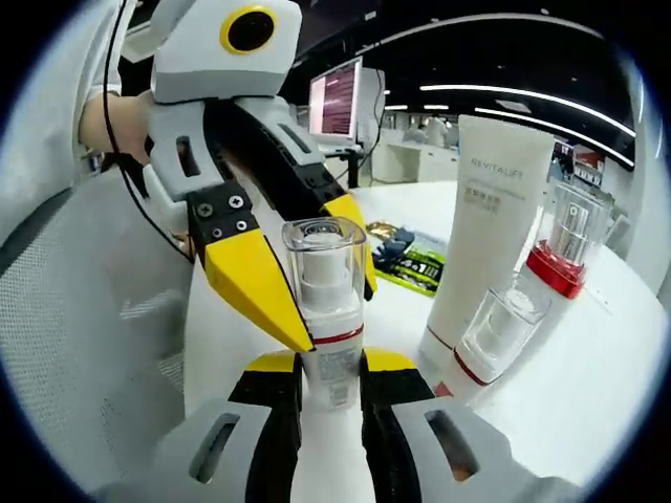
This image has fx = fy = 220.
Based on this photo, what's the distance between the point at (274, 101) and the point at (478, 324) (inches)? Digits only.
6.4
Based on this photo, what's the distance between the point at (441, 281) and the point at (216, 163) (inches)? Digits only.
6.1
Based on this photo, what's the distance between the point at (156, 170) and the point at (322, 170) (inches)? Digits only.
3.1
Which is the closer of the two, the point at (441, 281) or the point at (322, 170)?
point at (322, 170)
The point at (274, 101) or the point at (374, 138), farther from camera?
point at (374, 138)
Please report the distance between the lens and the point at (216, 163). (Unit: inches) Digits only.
3.0
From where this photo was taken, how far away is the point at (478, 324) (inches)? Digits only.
3.1
